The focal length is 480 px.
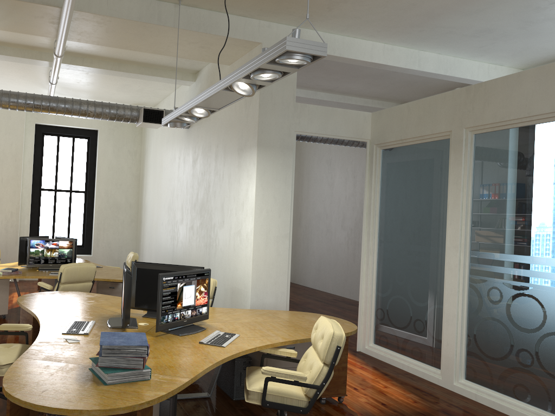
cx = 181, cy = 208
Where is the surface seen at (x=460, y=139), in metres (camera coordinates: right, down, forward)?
(3.15, -0.77, 5.43)

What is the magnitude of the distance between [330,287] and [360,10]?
803 cm

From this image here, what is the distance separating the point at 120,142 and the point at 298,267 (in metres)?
6.17

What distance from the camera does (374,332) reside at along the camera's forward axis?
22.0 ft

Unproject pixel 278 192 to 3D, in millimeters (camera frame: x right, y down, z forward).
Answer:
(1302, -206, 6425)

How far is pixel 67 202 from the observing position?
790 inches

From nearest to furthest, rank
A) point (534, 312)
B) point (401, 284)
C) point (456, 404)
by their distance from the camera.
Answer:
point (534, 312)
point (456, 404)
point (401, 284)

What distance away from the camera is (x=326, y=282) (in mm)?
12526

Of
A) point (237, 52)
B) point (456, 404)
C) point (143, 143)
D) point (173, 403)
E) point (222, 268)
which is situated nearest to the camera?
point (173, 403)

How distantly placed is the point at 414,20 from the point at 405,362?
4347mm

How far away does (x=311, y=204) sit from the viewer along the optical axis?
13.4m

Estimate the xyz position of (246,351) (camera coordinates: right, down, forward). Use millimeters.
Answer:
(533, 1169, 3920)

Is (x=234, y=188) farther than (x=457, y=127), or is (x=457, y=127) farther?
(x=234, y=188)

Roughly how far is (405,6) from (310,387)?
183 inches

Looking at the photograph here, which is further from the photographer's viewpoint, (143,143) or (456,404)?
(143,143)

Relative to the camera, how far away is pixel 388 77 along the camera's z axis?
8.54 meters

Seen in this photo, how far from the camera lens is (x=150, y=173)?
464 inches

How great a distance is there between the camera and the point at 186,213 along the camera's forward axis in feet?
29.6

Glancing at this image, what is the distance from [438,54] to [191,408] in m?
6.29

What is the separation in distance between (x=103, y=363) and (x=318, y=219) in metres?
10.8

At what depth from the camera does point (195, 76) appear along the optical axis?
8.90m

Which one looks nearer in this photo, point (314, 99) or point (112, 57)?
point (112, 57)

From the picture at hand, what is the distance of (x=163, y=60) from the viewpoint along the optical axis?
8227mm
